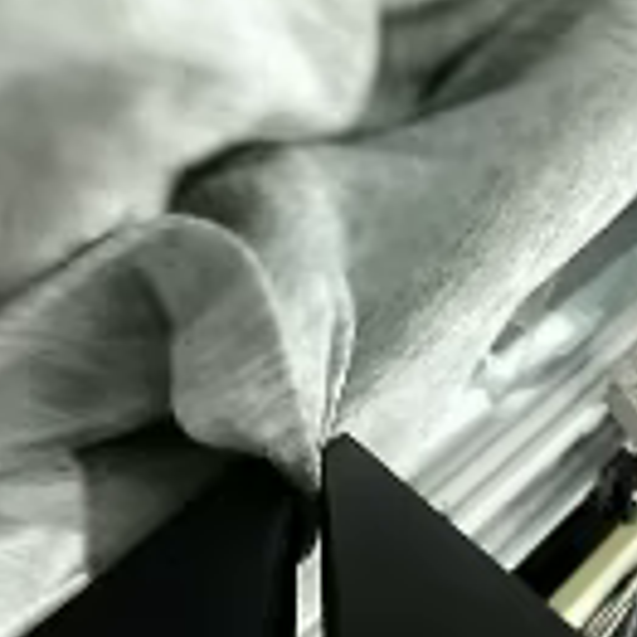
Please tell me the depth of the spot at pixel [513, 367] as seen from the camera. In camera coordinates, the spot at pixel [513, 367] has a depth of 497 mm.
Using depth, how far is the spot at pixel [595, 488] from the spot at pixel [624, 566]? The Euclidean distance from the spot at pixel [595, 488] to the spot at pixel [624, 566] measures 232 mm.
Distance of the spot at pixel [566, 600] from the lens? In camera coordinates, the spot at pixel [566, 600] has a depth of 871 mm.
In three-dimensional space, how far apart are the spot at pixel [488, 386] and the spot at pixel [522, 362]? A straight line from the spot at pixel [488, 386] to the spot at pixel [522, 362] would be 25 mm long.
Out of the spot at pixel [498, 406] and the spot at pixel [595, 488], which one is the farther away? From the camera's viewpoint, the farther of the spot at pixel [498, 406] and the spot at pixel [595, 488] is the spot at pixel [595, 488].
